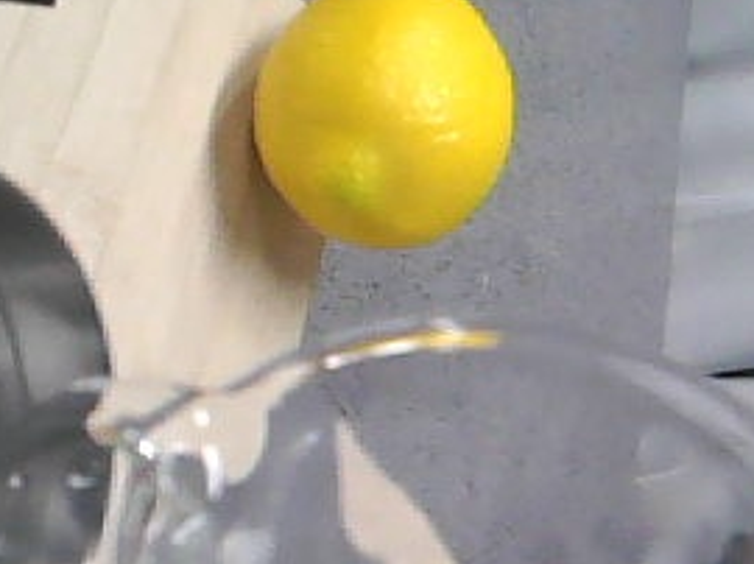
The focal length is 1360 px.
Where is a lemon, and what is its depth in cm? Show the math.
Pixel: (383, 82)
Endpoints: (255, 111), (512, 111)
Size in pixels = 512 − 255 = 257 px
True size ≈ 6.4 cm
Distance from the camera = focal length × true size / size in pixels = 1360 × 6.4 / 257 = 33.9 cm
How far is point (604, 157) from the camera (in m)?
0.641
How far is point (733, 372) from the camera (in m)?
0.695
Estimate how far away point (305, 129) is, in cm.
31.9
